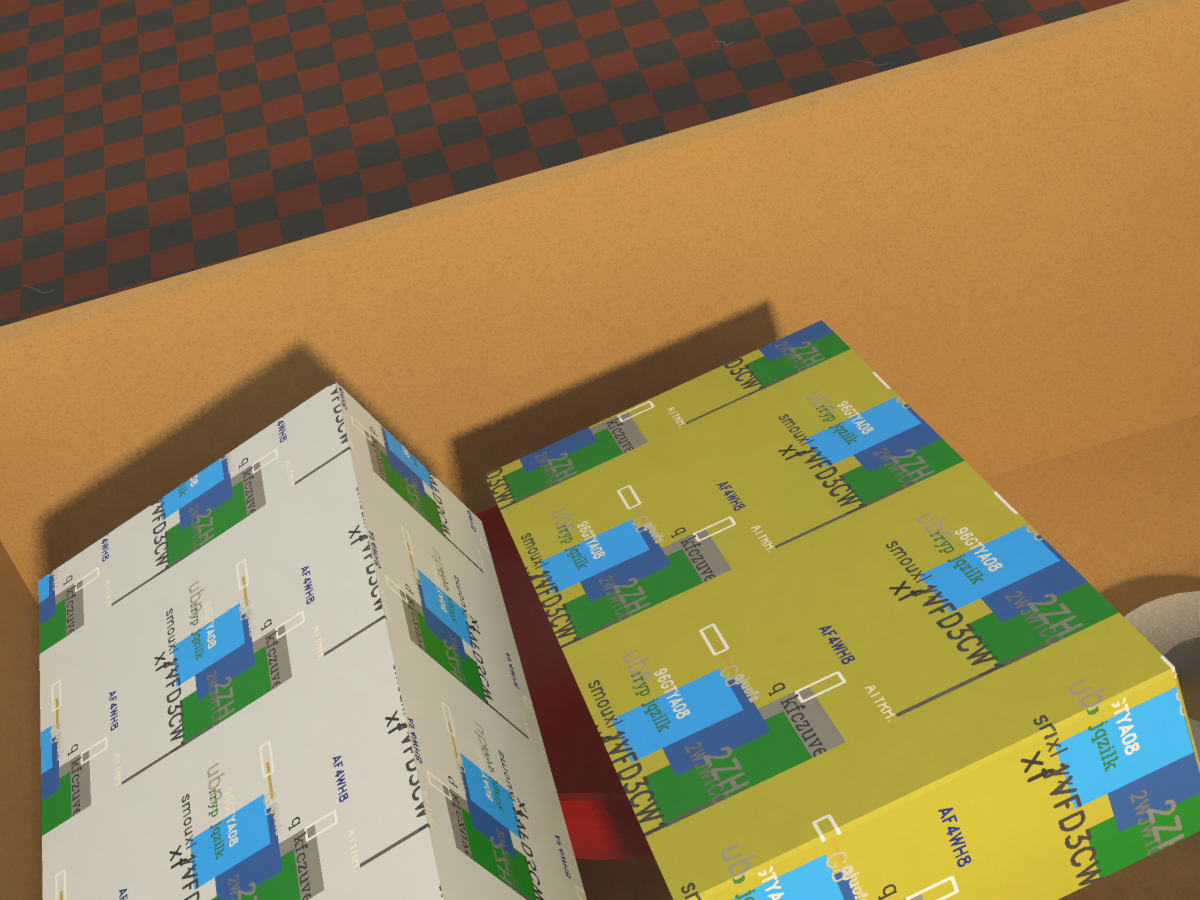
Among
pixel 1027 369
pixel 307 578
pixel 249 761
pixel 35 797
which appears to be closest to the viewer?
pixel 249 761

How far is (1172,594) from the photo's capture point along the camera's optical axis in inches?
22.71

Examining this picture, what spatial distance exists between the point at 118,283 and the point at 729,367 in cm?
39.9

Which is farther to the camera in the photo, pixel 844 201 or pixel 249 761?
pixel 844 201

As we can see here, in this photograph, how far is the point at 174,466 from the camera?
1.762 feet

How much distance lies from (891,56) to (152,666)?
0.525 m

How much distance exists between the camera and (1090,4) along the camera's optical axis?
2.696 ft

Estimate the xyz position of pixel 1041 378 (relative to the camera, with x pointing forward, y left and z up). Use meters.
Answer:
(0.600, -0.144, 0.023)

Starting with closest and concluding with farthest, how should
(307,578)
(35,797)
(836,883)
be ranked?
(836,883) → (307,578) → (35,797)

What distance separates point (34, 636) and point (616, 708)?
9.45 inches

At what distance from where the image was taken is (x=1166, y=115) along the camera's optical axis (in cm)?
53.9

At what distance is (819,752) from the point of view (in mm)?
344

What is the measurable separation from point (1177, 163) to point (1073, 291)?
0.051m

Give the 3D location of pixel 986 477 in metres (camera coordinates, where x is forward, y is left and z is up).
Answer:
(0.625, -0.132, -0.009)

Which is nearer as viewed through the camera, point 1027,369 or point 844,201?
point 844,201

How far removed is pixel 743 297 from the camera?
0.546 m

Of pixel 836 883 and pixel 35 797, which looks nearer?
pixel 836 883

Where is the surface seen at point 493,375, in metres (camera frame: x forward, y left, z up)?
(0.543, 0.032, 0.022)

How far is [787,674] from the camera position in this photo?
1.204 feet

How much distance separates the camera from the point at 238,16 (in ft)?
3.104

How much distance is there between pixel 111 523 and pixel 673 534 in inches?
7.94

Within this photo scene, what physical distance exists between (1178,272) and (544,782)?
0.975 ft

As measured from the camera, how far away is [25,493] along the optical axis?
530mm
